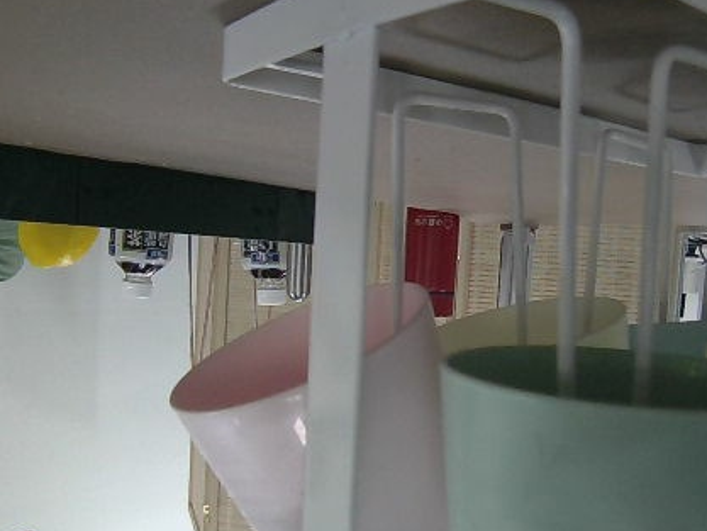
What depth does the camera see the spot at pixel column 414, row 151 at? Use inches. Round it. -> Measured from the camera, the spot at pixel column 414, row 151 is 17 in away.
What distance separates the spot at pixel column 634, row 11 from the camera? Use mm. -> Along the camera's viewing axis, the spot at pixel column 634, row 11 is 178 mm out.
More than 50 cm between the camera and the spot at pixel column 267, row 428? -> no
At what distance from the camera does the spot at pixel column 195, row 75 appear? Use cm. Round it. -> The distance from the camera to the spot at pixel column 195, row 75 is 28 cm.
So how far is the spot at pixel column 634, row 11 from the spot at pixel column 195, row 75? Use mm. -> Taking depth into account, the spot at pixel column 634, row 11 and the spot at pixel column 195, row 75 are 156 mm apart.
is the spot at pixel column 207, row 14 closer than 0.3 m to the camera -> yes
